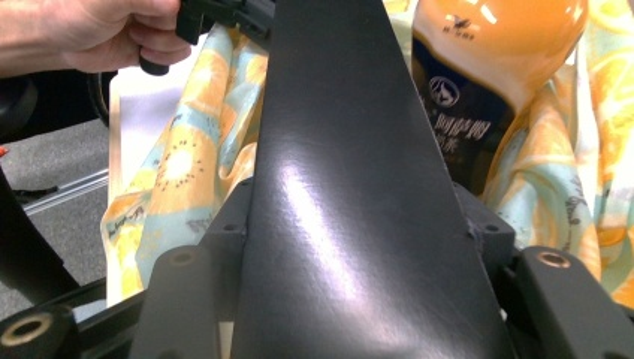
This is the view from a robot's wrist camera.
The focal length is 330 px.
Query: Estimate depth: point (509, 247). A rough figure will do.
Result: around 7 cm
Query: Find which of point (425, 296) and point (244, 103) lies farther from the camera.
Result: point (244, 103)
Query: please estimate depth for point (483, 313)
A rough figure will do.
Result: around 6 cm
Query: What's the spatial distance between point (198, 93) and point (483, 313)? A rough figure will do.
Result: around 18 cm
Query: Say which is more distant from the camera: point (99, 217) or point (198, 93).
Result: point (99, 217)
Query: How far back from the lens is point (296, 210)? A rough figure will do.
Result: around 8 cm
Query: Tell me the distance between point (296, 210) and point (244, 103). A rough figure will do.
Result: around 14 cm
